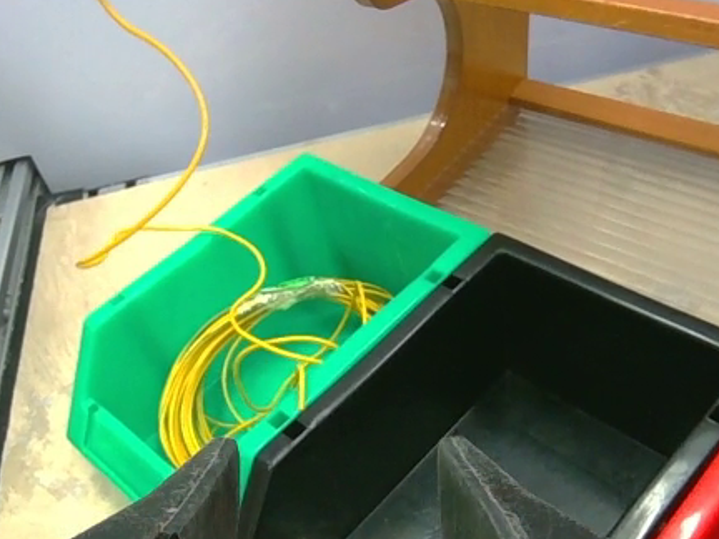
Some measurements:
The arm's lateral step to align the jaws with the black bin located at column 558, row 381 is 9.8 centimetres right.
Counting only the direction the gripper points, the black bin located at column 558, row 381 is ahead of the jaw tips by 12.1 centimetres.
